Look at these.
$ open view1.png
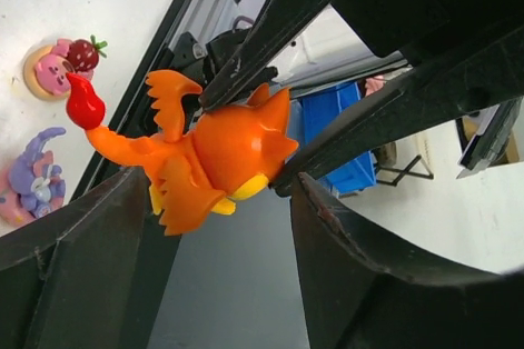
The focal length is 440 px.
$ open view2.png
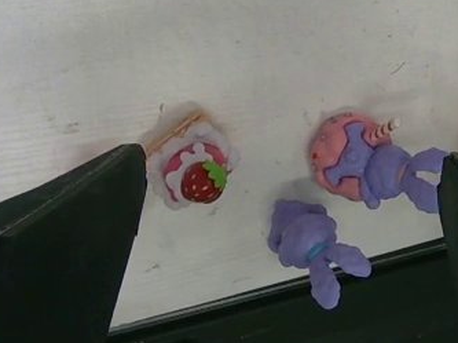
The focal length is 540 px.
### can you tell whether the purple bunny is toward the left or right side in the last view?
Right

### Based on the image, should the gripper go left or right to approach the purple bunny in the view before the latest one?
Left

